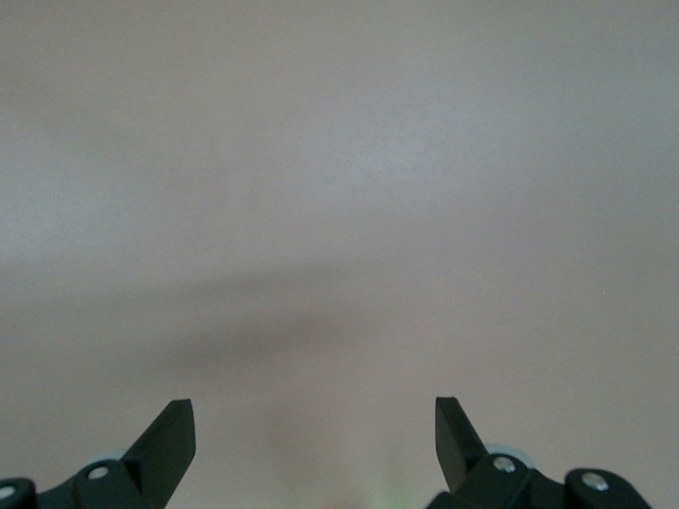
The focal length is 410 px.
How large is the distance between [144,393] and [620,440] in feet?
2.641

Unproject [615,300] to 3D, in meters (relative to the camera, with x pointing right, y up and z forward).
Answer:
(0.441, -0.072, 0.656)

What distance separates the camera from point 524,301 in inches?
25.89

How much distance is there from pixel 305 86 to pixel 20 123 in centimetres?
44.0

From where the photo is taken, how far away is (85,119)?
2.041ft

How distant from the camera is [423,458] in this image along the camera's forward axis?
0.695 meters

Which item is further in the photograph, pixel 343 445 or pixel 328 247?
pixel 343 445

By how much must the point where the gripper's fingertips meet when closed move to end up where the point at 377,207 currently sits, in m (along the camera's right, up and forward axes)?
(0.065, 0.136, 0.475)

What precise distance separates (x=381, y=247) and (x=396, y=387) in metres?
0.235

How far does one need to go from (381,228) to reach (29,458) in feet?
2.346

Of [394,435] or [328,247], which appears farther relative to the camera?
[394,435]

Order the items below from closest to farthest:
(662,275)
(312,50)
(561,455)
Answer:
(312,50) < (662,275) < (561,455)

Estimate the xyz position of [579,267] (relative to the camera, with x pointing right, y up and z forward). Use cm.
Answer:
(37.8, -1.8, 64.9)

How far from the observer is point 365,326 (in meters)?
0.664

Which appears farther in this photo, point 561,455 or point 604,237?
point 561,455

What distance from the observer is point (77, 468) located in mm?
699

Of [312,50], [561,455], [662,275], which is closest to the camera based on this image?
[312,50]

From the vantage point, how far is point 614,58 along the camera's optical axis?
60.6cm

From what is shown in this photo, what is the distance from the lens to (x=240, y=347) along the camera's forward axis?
0.669 meters

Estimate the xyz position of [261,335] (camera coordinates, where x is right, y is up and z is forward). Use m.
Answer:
(-0.131, -0.129, 0.667)

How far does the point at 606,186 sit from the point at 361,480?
2.056ft

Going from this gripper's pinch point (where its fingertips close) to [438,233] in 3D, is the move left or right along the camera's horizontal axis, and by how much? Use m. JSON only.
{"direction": "right", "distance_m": 0.162}

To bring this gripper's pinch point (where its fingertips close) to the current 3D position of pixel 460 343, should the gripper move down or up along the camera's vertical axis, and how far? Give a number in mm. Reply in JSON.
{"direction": "down", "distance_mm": 82}

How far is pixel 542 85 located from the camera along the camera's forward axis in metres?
0.612

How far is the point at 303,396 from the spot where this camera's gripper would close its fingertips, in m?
0.547

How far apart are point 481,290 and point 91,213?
2.061 ft

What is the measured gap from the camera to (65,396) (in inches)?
26.85
